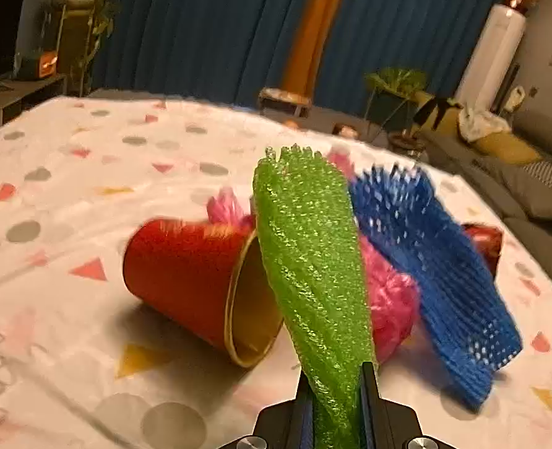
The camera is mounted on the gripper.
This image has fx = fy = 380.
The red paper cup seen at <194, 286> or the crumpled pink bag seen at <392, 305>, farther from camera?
the crumpled pink bag
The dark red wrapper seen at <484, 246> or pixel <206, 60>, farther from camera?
pixel <206, 60>
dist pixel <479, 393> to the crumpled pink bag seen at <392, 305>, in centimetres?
8.8 centimetres
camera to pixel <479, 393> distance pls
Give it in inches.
7.7 inches
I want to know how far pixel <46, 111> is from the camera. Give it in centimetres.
48.9 centimetres
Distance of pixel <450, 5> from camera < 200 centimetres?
no
